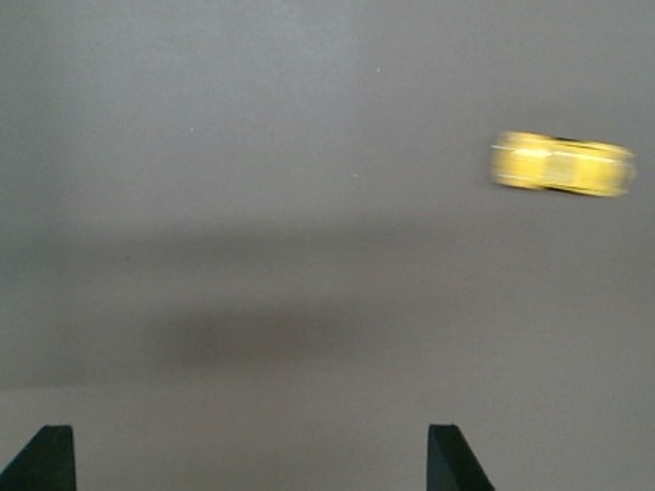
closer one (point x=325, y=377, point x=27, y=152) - Point x=27, y=152
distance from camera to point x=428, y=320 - 56.5 cm
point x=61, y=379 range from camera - 53.4 cm
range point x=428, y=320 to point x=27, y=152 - 38.3 cm
